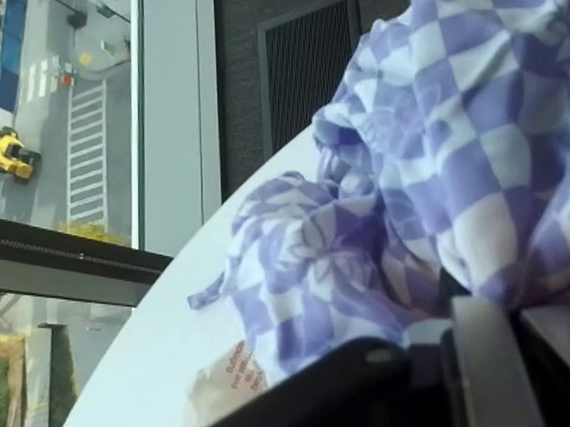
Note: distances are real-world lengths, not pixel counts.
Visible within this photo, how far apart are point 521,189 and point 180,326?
30.0 centimetres

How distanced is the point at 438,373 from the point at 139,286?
120.9 cm

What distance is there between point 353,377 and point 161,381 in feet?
1.042

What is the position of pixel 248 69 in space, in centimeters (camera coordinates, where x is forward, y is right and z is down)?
(147.4, -7.7, -31.6)

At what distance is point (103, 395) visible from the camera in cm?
43.2

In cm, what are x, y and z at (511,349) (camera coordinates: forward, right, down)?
(11.5, 4.1, 2.4)

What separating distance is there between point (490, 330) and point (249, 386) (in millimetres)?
229

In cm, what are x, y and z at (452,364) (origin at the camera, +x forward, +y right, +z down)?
(11.2, 2.9, 2.6)

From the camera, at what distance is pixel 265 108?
4.661 ft

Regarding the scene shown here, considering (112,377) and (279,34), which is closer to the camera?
(112,377)

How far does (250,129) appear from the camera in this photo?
143.8 cm

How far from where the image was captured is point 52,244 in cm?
108.3

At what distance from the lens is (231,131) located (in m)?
1.469

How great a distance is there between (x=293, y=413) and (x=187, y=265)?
32.2 centimetres

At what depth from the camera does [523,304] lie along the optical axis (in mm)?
137

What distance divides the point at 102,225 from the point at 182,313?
126.2 centimetres

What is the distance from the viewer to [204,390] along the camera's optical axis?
366mm

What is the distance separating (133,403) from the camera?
416mm

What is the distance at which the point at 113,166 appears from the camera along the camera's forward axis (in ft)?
5.385
